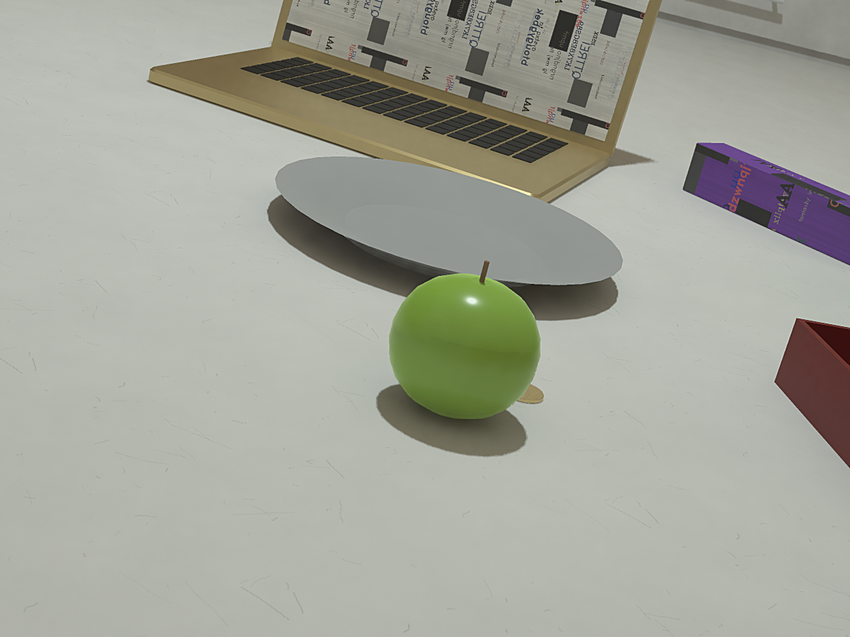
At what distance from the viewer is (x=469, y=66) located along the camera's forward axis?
1.308 m

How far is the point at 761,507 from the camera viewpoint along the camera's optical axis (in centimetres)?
68.5

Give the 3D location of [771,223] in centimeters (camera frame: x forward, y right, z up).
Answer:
(120.6, 28.2, 7.8)

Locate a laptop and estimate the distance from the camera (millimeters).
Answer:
(444, 82), 1317 millimeters

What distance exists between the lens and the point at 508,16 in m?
1.292

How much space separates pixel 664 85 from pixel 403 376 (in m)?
1.175

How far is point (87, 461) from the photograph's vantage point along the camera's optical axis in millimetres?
575

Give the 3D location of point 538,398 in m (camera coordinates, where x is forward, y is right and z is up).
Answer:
(0.740, 0.057, -0.040)

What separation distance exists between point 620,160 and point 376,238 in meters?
0.461

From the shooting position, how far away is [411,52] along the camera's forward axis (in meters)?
1.324

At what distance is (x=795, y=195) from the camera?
3.898 ft

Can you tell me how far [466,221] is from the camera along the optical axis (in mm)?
1002

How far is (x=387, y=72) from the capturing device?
1.333 metres

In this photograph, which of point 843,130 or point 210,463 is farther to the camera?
point 843,130

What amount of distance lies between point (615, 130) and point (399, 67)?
20.5cm

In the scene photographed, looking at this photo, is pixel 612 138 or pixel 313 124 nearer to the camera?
pixel 313 124

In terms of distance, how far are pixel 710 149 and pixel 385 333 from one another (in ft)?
1.809

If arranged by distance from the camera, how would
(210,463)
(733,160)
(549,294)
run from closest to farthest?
1. (210,463)
2. (549,294)
3. (733,160)
